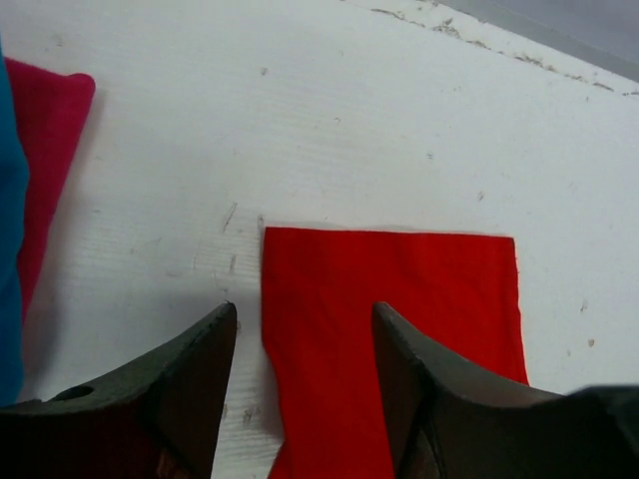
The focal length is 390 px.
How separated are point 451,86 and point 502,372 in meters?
0.182

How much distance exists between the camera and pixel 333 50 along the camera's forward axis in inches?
8.25

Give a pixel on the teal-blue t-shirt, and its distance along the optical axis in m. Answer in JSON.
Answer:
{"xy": [8, 250], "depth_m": 0.125}

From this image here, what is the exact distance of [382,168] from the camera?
0.718 feet

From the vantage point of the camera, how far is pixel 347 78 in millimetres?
212

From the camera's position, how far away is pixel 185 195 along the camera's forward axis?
180mm

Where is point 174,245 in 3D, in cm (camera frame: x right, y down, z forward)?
(-6.9, 0.1, 17.7)

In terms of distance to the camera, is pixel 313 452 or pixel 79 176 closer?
pixel 79 176

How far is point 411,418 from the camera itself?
88 millimetres

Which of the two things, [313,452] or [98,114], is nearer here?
[98,114]

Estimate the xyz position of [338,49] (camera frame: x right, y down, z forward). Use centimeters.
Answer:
(0.7, -10.5, 21.1)

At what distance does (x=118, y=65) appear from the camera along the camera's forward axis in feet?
0.561

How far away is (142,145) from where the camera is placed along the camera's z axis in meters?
0.174

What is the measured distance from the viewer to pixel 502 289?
0.247 m

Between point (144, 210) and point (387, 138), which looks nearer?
point (144, 210)

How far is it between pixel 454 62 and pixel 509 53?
0.157ft

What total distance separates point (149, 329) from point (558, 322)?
0.258 meters

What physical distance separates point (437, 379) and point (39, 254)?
0.497ft
